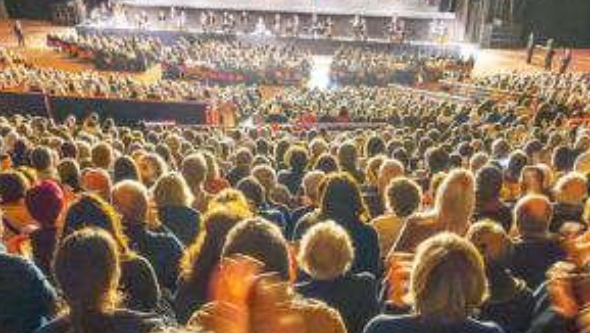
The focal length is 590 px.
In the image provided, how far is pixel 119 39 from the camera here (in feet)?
59.0

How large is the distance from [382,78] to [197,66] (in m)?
5.09

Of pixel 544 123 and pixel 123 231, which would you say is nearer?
pixel 123 231

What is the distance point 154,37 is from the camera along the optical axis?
737 inches

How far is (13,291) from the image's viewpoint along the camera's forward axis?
212 centimetres

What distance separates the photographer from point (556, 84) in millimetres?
12635

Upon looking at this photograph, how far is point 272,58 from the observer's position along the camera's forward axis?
1645 cm

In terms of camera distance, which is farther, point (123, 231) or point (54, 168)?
point (54, 168)

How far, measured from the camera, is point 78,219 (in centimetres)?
274

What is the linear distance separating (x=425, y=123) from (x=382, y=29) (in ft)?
31.9

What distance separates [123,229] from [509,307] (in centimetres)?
192

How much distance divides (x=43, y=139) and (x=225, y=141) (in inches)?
83.3

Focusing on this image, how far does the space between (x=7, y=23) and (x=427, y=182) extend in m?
21.5

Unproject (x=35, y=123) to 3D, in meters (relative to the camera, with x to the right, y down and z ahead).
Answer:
(-4.14, -0.70, 9.44)

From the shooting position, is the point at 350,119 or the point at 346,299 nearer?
the point at 346,299

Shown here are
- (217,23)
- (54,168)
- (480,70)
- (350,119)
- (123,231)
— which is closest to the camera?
(123,231)

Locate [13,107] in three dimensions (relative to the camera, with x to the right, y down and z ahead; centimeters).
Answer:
(-531, -113, 1113)

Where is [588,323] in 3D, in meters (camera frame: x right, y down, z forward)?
(0.99, 0.53, 2.02)

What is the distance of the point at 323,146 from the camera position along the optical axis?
6.56 metres

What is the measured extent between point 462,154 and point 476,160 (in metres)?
0.95

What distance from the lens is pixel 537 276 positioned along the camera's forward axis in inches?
114

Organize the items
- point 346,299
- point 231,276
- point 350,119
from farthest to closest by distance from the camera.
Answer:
point 350,119 → point 346,299 → point 231,276

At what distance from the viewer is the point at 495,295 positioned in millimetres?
2455
